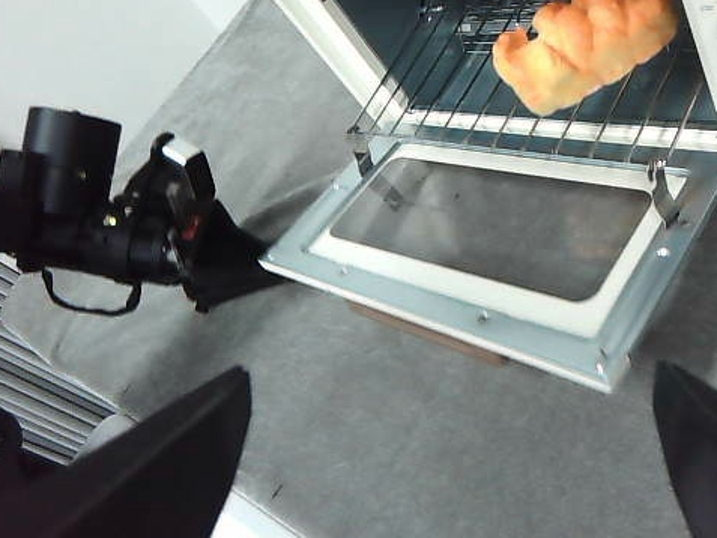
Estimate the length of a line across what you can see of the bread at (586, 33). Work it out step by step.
Actual span ≈ 5.0 cm
Edges: (569, 3), (613, 82)
Span in the image = √((613 - 569)² + (82 - 3)²) = 90 px
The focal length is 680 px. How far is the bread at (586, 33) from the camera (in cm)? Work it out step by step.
Depth = focal length × actual span / span in the image = 680 × 5.0 / 90 = 37.8 cm
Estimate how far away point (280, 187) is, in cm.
66.1
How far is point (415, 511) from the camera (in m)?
0.40
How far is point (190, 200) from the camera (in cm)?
48.7
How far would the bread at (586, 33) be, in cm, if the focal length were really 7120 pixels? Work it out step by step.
Depth = focal length × actual span / span in the image = 7120 × 5.0 / 90 = 395.6 cm
